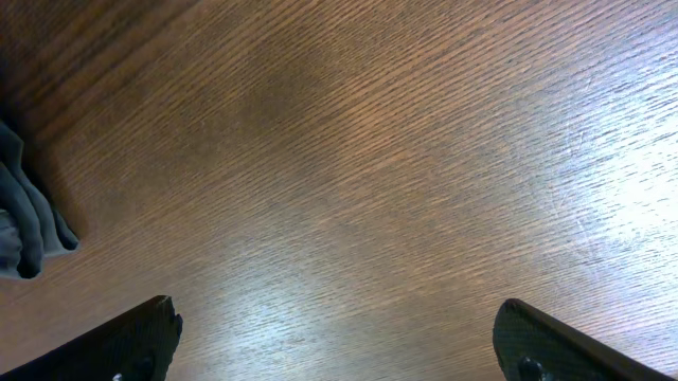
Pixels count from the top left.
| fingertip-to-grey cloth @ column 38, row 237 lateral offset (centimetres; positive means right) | -19.8 |
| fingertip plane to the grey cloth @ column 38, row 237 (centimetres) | 11.8 |
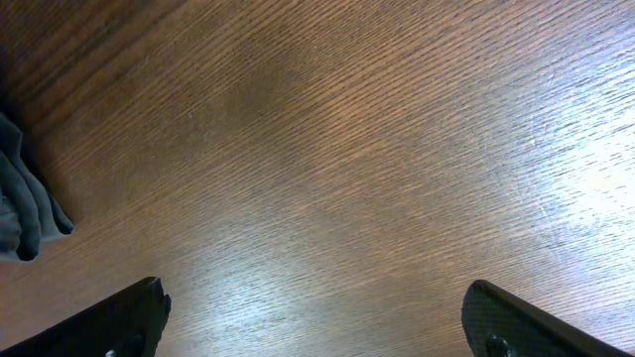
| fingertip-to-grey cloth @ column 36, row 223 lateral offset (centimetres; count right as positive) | -19.8 |
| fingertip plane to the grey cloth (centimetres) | 11.9 |
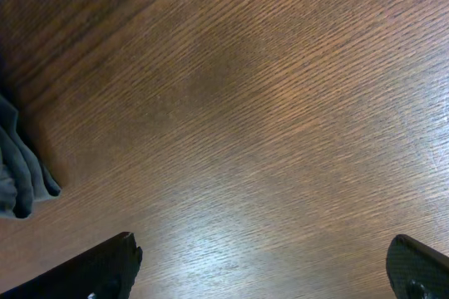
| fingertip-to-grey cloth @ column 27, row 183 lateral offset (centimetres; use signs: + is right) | -19.8 |
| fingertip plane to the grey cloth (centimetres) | 11.8 |
